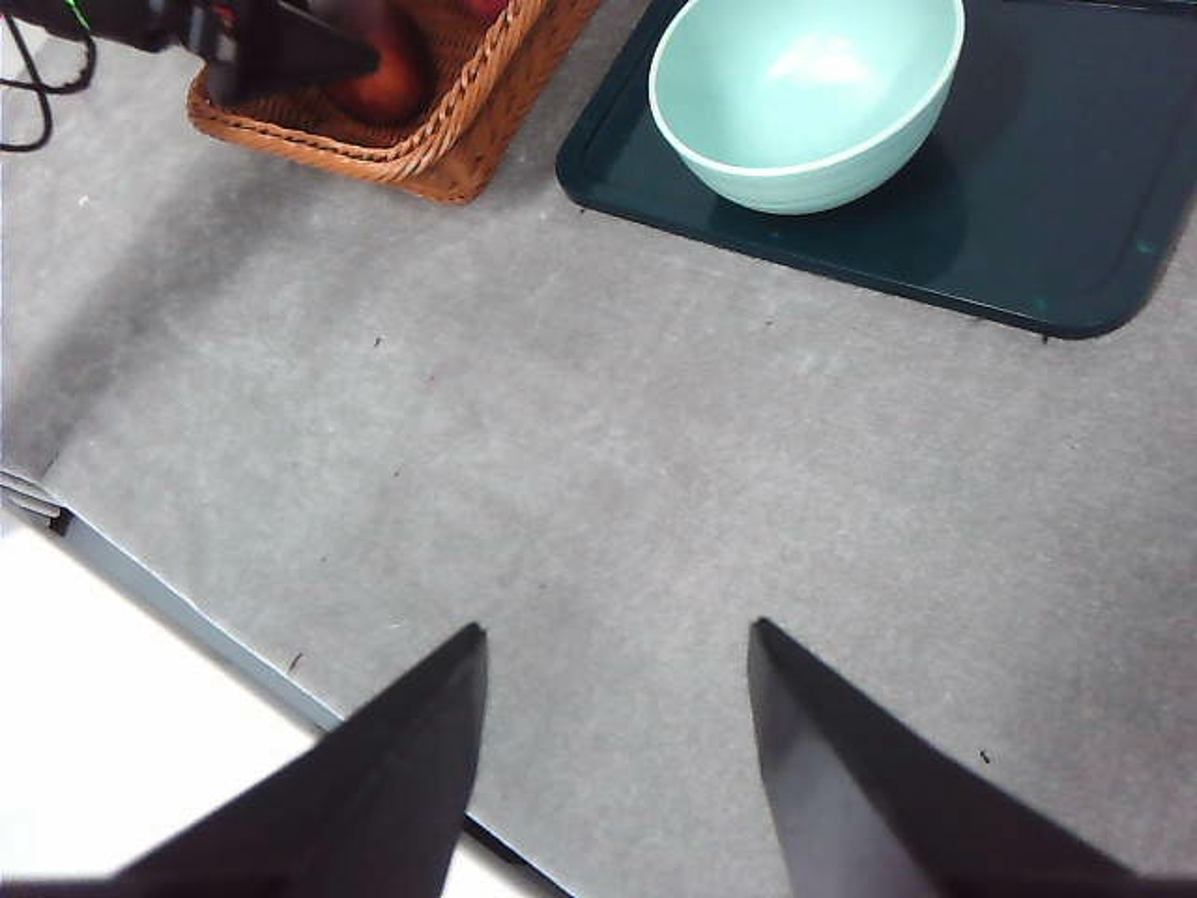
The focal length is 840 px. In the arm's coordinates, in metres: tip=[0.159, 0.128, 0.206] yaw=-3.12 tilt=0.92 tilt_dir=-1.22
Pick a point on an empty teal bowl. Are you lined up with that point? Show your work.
Empty teal bowl: at (805, 96)
Spot straight below the gripper: (832, 785)
Gap right in the image ≈ 0.022 m (as if seen from straight overhead; perspective puts the point's pixel left of the landing spot)
Gap up in the image ≈ 0.289 m
Image right, in the arm's axes = (cos(yaw), sin(yaw)) = (cos(-3.12), sin(-3.12)) = (-1.000, -0.022)
Image up, in the arm's axes = (-sin(yaw), cos(yaw)) = (0.022, -1.000)
Move = gap right * image right + gap up * image up = 0.022 * (-1.000, -0.022) + 0.289 * (0.022, -1.000) = (-0.016, -0.289) m
New position = tip + move = (0.159, 0.128) + (-0.016, -0.289) = (0.143, -0.161) m
Length of the move = sqrt((-0.016)^2 + (-0.289)^2) = 0.289 m
Lined up (within 0.02 m)? 0.289 >= 0.02, so no
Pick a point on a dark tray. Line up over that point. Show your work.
Dark tray: at (1067, 208)
Spot straight below the gripper: (832, 785)
Gap right in the image ≈ 0.111 m
Gap up in the image ≈ 0.202 m
Image right, in the arm's axes = (cos(yaw), sin(yaw)) = (cos(-3.12), sin(-3.12)) = (-1.000, -0.022)
Image up, in the arm's axes = (-sin(yaw), cos(yaw)) = (0.022, -1.000)
Move = gap right * image right + gap up * image up = 0.111 * (-1.000, -0.022) + 0.202 * (0.022, -1.000) = (-0.107, -0.204) m
New position = tip + move = (0.159, 0.128) + (-0.107, -0.204) = (0.052, -0.076) m
Length of the move = sqrt((-0.107)^2 + (-0.204)^2) = 0.230 m
Already lined up (within 0.02 m)? 0.230 >= 0.02, so no
